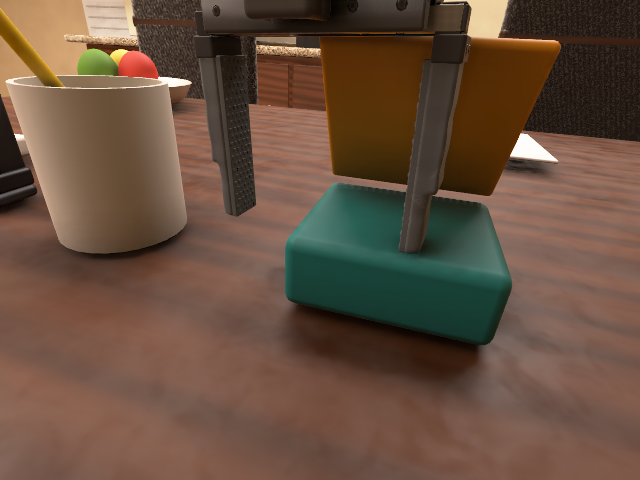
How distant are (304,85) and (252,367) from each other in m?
2.471

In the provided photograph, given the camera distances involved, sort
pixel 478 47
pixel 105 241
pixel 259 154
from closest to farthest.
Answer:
pixel 478 47 → pixel 105 241 → pixel 259 154

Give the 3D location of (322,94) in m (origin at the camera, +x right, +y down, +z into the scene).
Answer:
(0.017, -0.980, 2.392)

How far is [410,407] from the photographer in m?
0.177

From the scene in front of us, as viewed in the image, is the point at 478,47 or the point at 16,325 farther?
the point at 16,325

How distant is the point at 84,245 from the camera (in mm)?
276

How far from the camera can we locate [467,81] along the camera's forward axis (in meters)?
0.207

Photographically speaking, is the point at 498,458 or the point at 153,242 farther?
the point at 153,242

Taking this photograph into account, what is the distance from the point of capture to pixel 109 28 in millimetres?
3525

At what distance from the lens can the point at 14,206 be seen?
0.357 meters

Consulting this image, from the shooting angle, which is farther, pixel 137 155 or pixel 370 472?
pixel 137 155

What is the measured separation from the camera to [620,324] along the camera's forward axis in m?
0.242

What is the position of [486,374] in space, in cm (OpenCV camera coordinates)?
(9.3, 7.5, 19.7)

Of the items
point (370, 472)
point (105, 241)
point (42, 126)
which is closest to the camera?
point (370, 472)

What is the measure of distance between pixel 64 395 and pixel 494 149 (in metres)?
0.286

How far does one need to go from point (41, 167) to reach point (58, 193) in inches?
0.80

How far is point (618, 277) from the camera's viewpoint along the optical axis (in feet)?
0.969

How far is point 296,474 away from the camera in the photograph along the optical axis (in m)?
0.146

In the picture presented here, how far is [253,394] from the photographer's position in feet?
0.586

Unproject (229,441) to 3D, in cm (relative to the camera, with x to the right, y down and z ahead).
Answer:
(-4.0, 8.9, 15.7)

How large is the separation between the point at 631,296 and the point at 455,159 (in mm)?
174

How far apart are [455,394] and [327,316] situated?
0.087 m

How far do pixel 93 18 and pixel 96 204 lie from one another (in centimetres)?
445.6
